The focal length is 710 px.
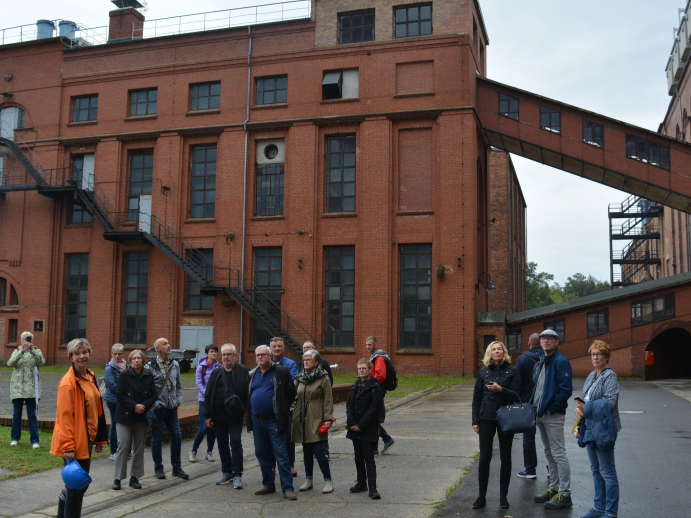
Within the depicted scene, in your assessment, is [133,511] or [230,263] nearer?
[133,511]

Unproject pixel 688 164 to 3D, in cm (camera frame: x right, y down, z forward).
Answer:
(1425, -394, 2931)

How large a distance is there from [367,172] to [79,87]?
16.0 m

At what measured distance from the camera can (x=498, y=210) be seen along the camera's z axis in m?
47.8

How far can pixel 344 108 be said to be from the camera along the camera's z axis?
31708 mm

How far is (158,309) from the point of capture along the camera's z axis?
33.1 m

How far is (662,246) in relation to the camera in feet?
185

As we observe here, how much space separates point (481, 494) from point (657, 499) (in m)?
1.93

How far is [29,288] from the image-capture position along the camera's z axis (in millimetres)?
35376

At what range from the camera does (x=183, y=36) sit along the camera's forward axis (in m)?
34.6

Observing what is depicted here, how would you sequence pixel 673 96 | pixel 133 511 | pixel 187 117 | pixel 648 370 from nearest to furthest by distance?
pixel 133 511, pixel 648 370, pixel 187 117, pixel 673 96

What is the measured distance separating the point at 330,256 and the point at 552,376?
24285 millimetres

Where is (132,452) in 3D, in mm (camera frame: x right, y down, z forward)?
(-2623, 2381, 8770)

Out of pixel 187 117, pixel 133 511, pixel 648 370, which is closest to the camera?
pixel 133 511

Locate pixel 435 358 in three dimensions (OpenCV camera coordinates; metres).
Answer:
(3.72, 4.11, 29.26)

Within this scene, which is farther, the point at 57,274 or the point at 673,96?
the point at 673,96

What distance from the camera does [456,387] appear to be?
23940 millimetres

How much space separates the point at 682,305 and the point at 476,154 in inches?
410

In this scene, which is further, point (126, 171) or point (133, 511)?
point (126, 171)

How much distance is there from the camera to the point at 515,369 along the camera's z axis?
290 inches

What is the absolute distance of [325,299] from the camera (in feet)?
102

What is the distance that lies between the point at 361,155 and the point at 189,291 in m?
10.2

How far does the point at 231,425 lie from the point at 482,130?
25.5m
